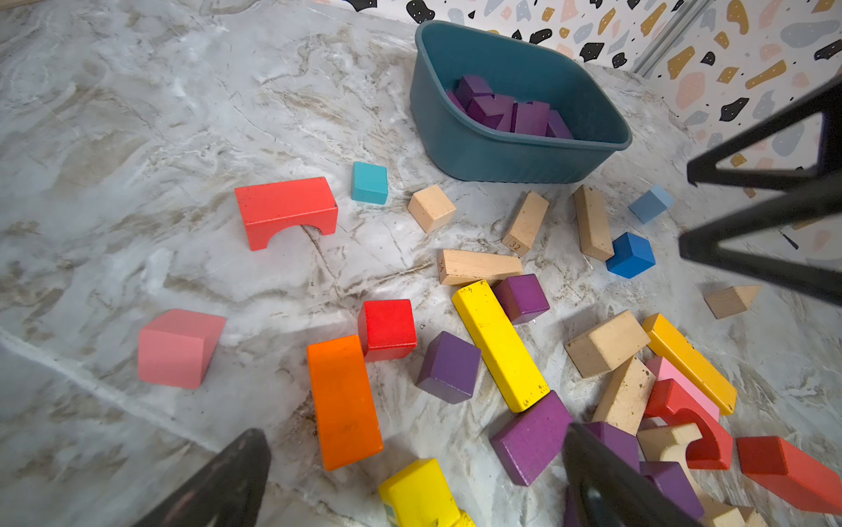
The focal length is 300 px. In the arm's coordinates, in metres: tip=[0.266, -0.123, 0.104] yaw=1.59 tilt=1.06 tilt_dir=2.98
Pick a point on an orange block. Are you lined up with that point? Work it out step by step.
Orange block: at (341, 401)
Where the gripper would land if lowered vertically: (378, 450)
Error right in the picture ~ -0.021 m
Error up in the picture ~ 0.019 m
Picture right, in the arm's axes = (cos(yaw), sin(yaw)) = (cos(1.59), sin(1.59)) = (-0.019, 1.000)
Picture up, in the arm's axes = (-sin(yaw), cos(yaw)) = (-1.000, -0.019)
Move = error right * picture right + error up * picture up = -0.021 * (-0.019, 1.000) + 0.019 * (-1.000, -0.019) = (-0.019, -0.021) m
Target = tip + move = (0.266, -0.123) + (-0.019, -0.021) = (0.247, -0.144) m
Length of the move = sqrt((-0.019)**2 + (-0.021)**2) = 0.028 m
Lined up (within 0.02 m)? 0.028 >= 0.02, so no
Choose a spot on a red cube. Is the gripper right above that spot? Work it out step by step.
Red cube: at (387, 328)
Where the gripper would land if lowered vertically: (378, 450)
Error right in the picture ~ 0.002 m
Error up in the picture ~ 0.060 m
Picture right, in the arm's axes = (cos(yaw), sin(yaw)) = (cos(1.59), sin(1.59)) = (-0.019, 1.000)
Picture up, in the arm's axes = (-sin(yaw), cos(yaw)) = (-1.000, -0.019)
Move = error right * picture right + error up * picture up = 0.002 * (-0.019, 1.000) + 0.060 * (-1.000, -0.019) = (-0.060, 0.001) m
Target = tip + move = (0.266, -0.123) + (-0.060, 0.001) = (0.206, -0.122) m
Length of the move = sqrt((-0.060)**2 + 0.001**2) = 0.060 m
Lined up (within 0.02 m)? 0.060 >= 0.02, so no
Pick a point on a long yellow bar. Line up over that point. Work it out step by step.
Long yellow bar: at (499, 347)
Where the gripper would land if lowered vertically: (378, 450)
Error right in the picture ~ 0.085 m
Error up in the picture ~ 0.061 m
Picture right, in the arm's axes = (cos(yaw), sin(yaw)) = (cos(1.59), sin(1.59)) = (-0.019, 1.000)
Picture up, in the arm's axes = (-sin(yaw), cos(yaw)) = (-1.000, -0.019)
Move = error right * picture right + error up * picture up = 0.085 * (-0.019, 1.000) + 0.061 * (-1.000, -0.019) = (-0.063, 0.084) m
Target = tip + move = (0.266, -0.123) + (-0.063, 0.084) = (0.203, -0.039) m
Length of the move = sqrt((-0.063)**2 + 0.084**2) = 0.105 m
Lined up to begin with (within 0.02 m)? 0.105 >= 0.02, so no
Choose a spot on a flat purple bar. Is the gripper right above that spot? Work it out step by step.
Flat purple bar: at (531, 438)
Where the gripper would land if lowered vertically: (378, 450)
Error right in the picture ~ 0.102 m
Error up in the picture ~ 0.008 m
Picture right, in the arm's axes = (cos(yaw), sin(yaw)) = (cos(1.59), sin(1.59)) = (-0.019, 1.000)
Picture up, in the arm's axes = (-sin(yaw), cos(yaw)) = (-1.000, -0.019)
Move = error right * picture right + error up * picture up = 0.102 * (-0.019, 1.000) + 0.008 * (-1.000, -0.019) = (-0.010, 0.102) m
Target = tip + move = (0.266, -0.123) + (-0.010, 0.102) = (0.256, -0.021) m
Length of the move = sqrt((-0.010)**2 + 0.102**2) = 0.102 m
Lined up (within 0.02 m)? 0.102 >= 0.02, so no
